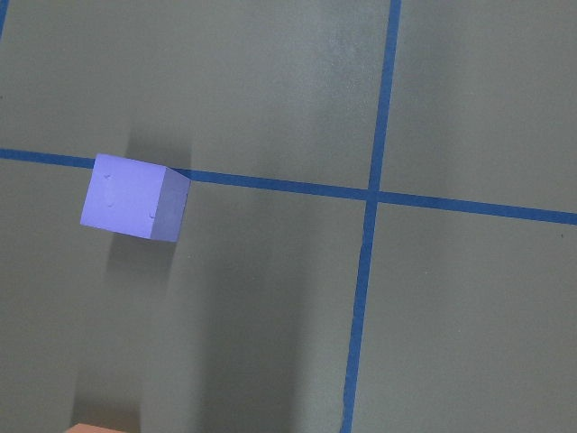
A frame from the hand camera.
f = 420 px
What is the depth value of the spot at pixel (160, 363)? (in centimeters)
38 centimeters.
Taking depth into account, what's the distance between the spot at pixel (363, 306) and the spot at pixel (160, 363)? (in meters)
0.19 meters.
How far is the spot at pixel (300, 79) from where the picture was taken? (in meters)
0.40 meters.
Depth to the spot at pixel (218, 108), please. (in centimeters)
40 centimeters.
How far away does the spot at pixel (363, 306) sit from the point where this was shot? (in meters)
0.37 meters.
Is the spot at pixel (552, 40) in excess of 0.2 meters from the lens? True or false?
True.
